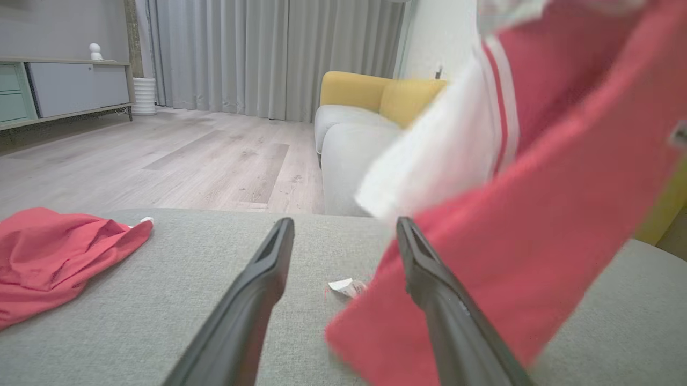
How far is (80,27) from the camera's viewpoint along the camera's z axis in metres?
2.011

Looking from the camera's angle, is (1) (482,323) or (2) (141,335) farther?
(2) (141,335)

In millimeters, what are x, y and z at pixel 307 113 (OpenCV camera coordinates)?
(-478, -1225, 3528)

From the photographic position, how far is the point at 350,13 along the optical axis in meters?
3.106

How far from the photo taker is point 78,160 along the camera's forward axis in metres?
1.400

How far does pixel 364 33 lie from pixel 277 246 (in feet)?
12.470

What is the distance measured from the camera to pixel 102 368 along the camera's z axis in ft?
0.550

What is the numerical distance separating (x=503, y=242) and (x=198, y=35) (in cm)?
395.7

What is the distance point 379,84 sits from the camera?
8.603ft

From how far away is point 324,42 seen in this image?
3.209 m

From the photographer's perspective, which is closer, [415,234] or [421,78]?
[415,234]

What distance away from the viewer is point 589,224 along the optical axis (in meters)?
0.133

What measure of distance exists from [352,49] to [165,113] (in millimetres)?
2334

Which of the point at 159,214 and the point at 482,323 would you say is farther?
the point at 159,214

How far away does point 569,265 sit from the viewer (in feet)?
0.462

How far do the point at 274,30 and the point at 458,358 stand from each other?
3.801 metres

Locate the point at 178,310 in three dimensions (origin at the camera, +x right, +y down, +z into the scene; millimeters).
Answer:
(-139, 89, 217)
